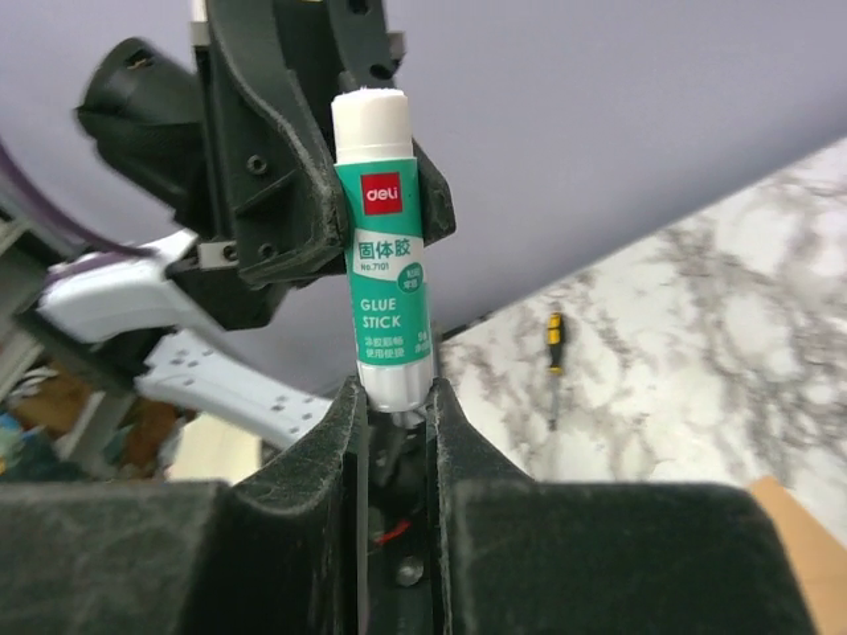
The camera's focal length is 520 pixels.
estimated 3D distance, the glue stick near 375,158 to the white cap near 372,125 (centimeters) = 0.7
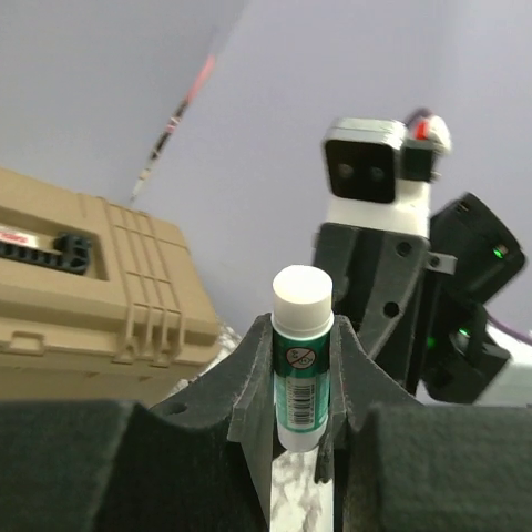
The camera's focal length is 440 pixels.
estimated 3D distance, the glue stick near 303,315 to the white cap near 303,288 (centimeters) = 0.8
